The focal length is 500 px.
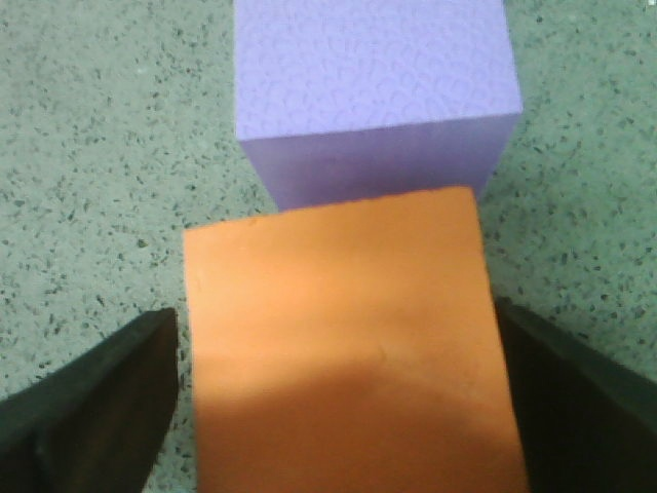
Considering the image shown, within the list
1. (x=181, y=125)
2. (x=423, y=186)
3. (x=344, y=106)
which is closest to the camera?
(x=344, y=106)

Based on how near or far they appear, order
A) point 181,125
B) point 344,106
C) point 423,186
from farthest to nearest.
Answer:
point 181,125 → point 423,186 → point 344,106

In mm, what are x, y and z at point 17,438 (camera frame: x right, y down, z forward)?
(-38, 26, 61)

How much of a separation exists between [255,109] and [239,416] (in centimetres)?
6.2

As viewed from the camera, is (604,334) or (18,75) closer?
(604,334)

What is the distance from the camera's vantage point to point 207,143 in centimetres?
17.7

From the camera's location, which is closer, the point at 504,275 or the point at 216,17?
the point at 504,275

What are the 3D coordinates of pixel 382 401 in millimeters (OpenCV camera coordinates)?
(9, 31, 89)

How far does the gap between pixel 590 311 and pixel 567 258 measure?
0.02 m

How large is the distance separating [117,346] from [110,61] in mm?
140

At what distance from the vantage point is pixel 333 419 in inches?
3.48

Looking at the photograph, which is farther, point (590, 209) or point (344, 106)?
point (590, 209)

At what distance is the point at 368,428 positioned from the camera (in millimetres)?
87

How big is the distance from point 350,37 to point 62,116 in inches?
5.02

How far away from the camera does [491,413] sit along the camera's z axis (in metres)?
0.09

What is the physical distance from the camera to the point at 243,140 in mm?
108

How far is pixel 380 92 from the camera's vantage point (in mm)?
107

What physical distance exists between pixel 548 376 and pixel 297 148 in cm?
6.7

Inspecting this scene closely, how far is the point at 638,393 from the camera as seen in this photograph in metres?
0.07

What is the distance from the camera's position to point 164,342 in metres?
0.10

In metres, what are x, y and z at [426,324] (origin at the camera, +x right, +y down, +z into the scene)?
(0.018, 0.018, 0.092)

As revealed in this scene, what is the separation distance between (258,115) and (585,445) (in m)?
0.09

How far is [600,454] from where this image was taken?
7.5cm
